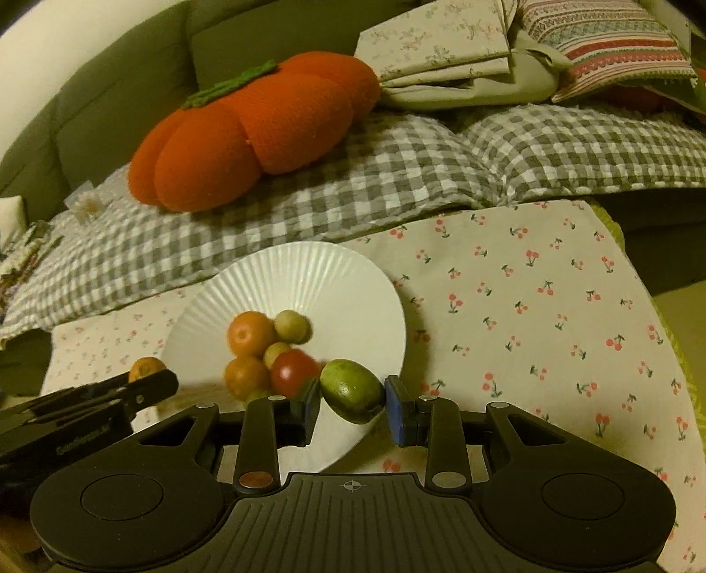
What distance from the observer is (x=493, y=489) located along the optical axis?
52mm

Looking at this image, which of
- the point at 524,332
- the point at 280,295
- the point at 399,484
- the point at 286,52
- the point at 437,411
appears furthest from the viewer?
the point at 286,52

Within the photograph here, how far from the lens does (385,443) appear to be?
212mm

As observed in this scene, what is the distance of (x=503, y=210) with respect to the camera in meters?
0.29

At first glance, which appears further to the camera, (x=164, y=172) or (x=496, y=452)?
(x=164, y=172)

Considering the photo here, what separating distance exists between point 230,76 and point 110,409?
0.81 metres

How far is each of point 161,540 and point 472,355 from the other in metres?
0.23

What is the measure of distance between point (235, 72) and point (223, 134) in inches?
21.08

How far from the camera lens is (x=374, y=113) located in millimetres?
443

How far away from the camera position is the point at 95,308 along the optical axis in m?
0.39

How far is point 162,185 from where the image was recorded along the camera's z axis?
1.011ft

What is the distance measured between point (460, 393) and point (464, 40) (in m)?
0.47

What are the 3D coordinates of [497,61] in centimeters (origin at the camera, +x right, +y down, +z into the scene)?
(19.3, -32.8, 32.4)

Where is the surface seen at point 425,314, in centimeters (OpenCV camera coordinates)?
(5.9, 0.9, 27.0)

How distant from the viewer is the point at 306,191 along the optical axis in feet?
1.15

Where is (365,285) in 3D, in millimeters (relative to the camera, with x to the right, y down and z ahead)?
(8, -15, 258)

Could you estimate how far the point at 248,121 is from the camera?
11.48 inches

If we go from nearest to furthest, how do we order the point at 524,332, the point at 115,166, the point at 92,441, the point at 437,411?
the point at 437,411 → the point at 92,441 → the point at 524,332 → the point at 115,166

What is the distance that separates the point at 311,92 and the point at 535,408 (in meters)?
0.35

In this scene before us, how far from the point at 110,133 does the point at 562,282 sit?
1089 mm

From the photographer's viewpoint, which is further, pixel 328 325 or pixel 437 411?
pixel 328 325

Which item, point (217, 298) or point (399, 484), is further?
point (217, 298)

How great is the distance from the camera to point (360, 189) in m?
0.34
